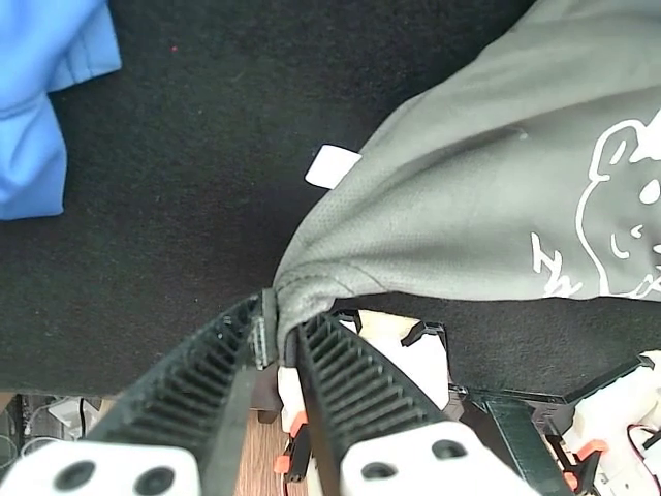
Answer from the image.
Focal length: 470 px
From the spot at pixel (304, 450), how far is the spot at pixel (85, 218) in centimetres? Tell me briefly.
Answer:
Straight line: 17.8 cm.
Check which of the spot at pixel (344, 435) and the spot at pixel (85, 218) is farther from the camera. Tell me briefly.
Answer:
the spot at pixel (85, 218)
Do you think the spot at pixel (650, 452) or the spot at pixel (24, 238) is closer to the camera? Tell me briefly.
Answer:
The spot at pixel (24, 238) is closest.
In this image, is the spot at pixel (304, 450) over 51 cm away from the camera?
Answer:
Nope.
